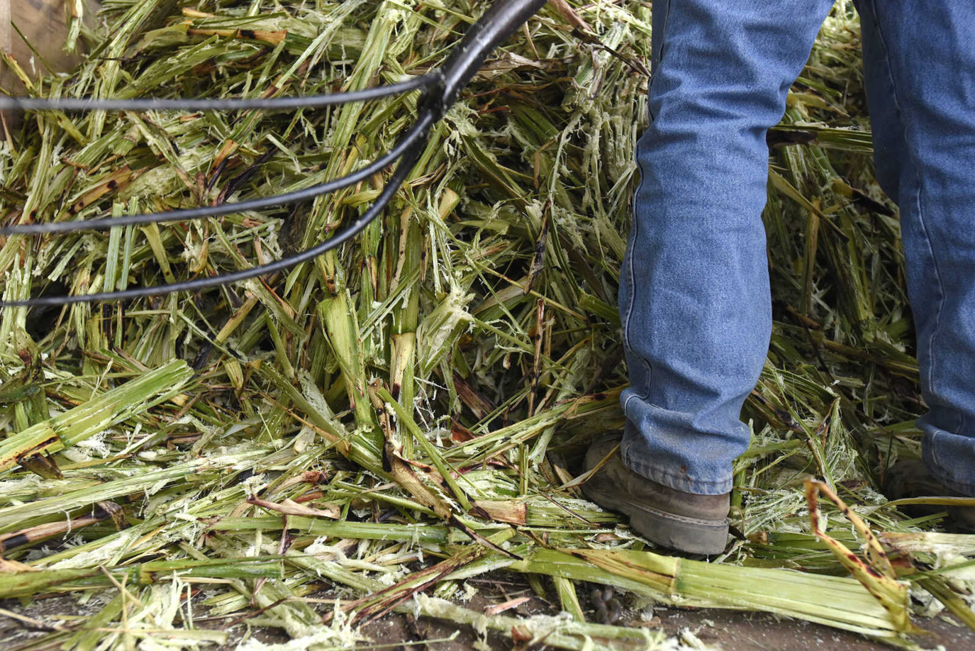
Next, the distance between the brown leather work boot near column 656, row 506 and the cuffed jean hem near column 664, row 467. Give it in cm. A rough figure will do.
4 cm.
